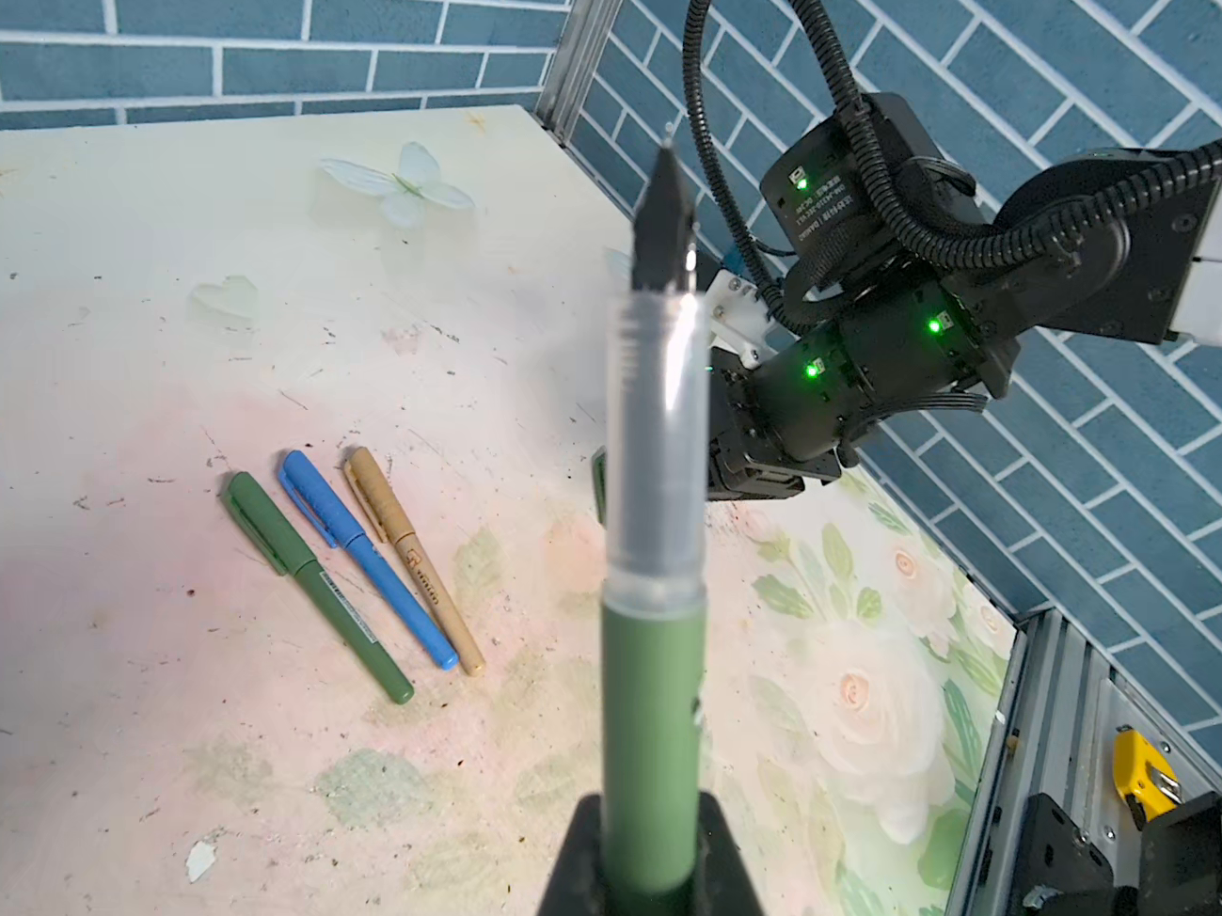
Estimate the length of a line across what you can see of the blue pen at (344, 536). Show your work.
Real size ≈ 13.5 cm
Edge pixels: (283, 459), (448, 669)
Size in pixels = √((448 − 283)² + (669 − 459)²) = 267 px
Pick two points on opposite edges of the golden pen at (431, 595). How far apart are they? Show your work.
Real size ≈ 13.3 cm
Edge pixels: (352, 453), (476, 674)
Size in pixels = √((476 − 352)² + (674 − 453)²) = 253 px
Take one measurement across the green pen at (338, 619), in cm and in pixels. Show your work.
Real size ≈ 13.5 cm
Edge pixels: (229, 479), (404, 702)
Size in pixels = √((404 − 229)² + (702 − 479)²) = 283 px
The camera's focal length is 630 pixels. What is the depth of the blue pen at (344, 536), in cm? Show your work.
Depth = focal length × real size ÷ size in pixels = 630 × 13.5 ÷ 267 = 31.9 cm
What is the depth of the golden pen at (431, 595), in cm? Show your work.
Depth = focal length × real size ÷ size in pixels = 630 × 13.3 ÷ 253 = 33.1 cm
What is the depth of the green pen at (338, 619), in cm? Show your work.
Depth = focal length × real size ÷ size in pixels = 630 × 13.5 ÷ 283 = 30.1 cm
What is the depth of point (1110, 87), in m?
0.449
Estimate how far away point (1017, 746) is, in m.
0.487
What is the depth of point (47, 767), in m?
0.236
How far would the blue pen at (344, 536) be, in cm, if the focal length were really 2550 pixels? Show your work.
Depth = focal length × real size ÷ size in pixels = 2550 × 13.5 ÷ 267 = 128.9 cm
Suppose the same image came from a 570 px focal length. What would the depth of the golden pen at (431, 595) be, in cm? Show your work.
Depth = focal length × real size ÷ size in pixels = 570 × 13.3 ÷ 253 = 30.0 cm
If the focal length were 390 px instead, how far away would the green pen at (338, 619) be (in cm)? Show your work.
Depth = focal length × real size ÷ size in pixels = 390 × 13.5 ÷ 283 = 18.6 cm
